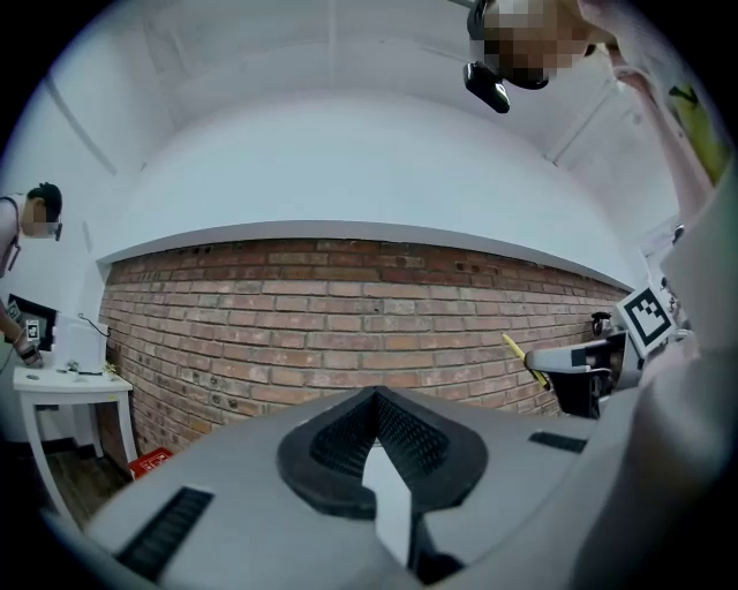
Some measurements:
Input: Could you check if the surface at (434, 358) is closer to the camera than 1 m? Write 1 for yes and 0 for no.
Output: 1
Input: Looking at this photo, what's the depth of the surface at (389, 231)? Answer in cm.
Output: Depth: 54.0 cm.
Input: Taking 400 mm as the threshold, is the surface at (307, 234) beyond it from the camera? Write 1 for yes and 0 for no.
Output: 1
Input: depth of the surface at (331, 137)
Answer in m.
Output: Somewhere near 0.636 m.
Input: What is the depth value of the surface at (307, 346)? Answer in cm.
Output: It's about 51.5 cm away.
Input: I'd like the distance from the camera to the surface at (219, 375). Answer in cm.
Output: Looks like 45.2 cm.
